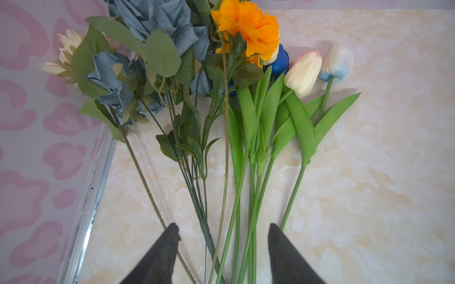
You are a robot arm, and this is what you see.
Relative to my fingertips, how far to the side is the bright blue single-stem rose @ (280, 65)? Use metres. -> right by 0.08 metres
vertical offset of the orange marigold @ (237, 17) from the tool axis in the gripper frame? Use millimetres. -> up by 118 millimetres
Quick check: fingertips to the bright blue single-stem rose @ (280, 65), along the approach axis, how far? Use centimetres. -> 16 centimetres
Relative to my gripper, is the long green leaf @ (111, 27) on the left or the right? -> left
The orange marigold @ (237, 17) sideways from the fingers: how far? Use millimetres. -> right by 17 millimetres
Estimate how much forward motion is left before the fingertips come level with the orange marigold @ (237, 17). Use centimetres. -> 11 centimetres
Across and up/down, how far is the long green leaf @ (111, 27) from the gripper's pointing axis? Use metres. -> left by 0.09 metres / up by 0.11 metres
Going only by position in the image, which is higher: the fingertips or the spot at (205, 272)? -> the fingertips
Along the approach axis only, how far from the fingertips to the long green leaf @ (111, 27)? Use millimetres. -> 100 millimetres
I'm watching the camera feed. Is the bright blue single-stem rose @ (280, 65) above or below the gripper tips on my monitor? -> above
